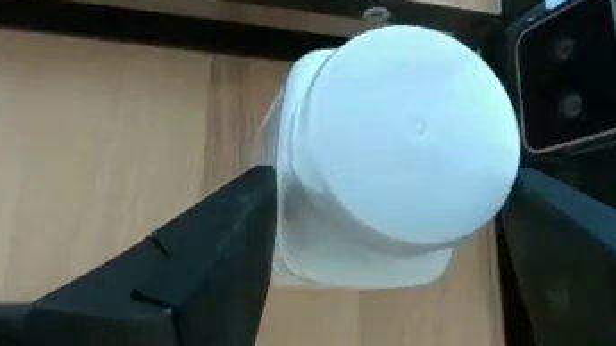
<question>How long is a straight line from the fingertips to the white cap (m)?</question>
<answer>0.014 metres</answer>
